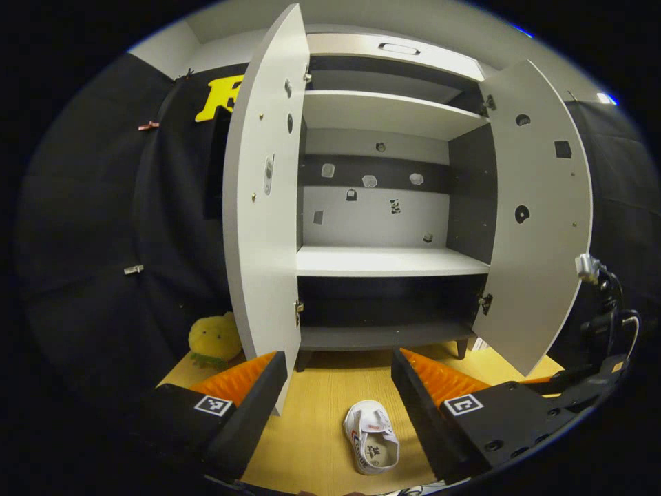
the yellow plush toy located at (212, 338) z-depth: 473 mm
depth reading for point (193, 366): 433 mm
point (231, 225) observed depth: 177 mm
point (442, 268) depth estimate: 430 mm
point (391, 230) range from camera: 684 mm
